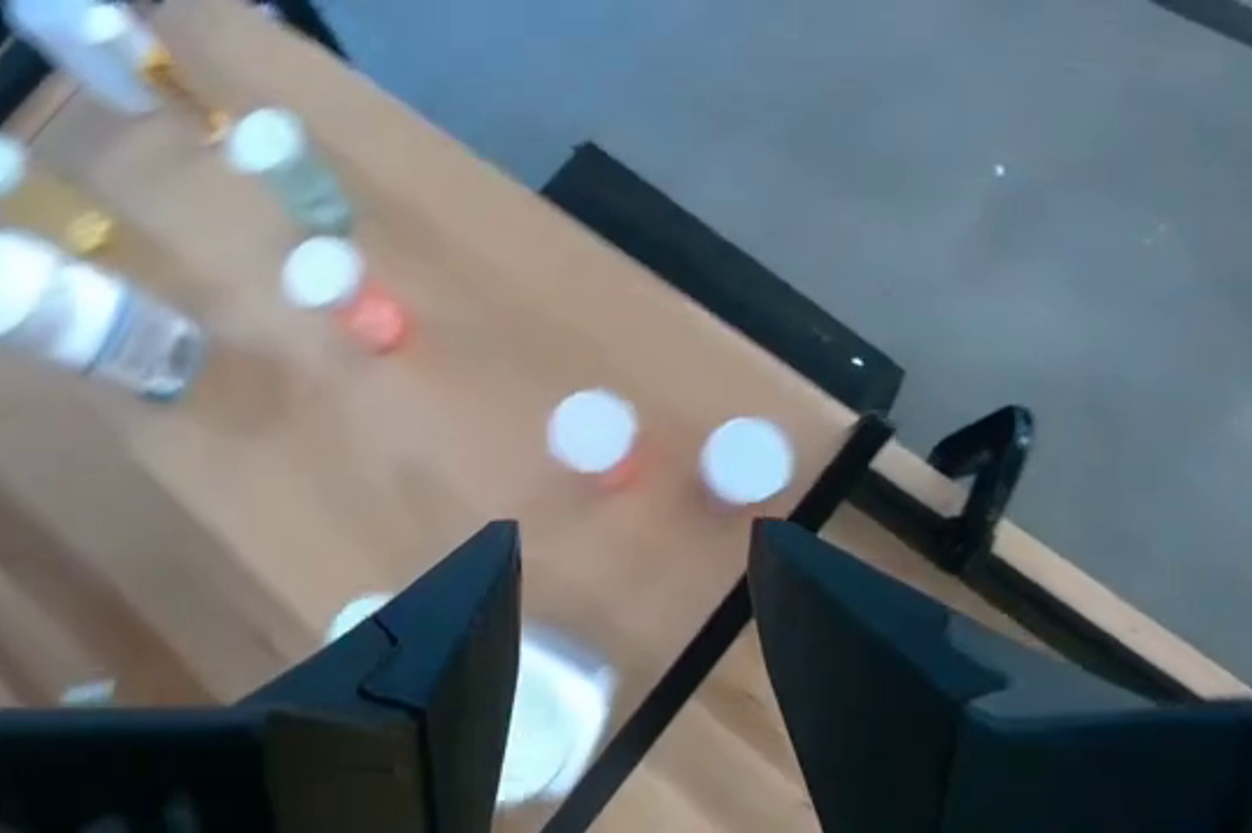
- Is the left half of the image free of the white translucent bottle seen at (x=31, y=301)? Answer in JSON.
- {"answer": "no"}
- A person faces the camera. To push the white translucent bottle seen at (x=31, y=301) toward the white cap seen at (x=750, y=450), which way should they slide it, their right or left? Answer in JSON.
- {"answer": "left"}
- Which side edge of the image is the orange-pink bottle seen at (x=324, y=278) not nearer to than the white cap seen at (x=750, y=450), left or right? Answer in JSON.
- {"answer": "right"}
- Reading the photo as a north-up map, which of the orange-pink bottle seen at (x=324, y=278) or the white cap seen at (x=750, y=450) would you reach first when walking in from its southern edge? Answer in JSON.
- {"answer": "the white cap"}
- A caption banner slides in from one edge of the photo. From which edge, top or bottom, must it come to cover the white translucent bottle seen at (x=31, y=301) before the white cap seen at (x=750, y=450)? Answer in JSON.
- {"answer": "top"}
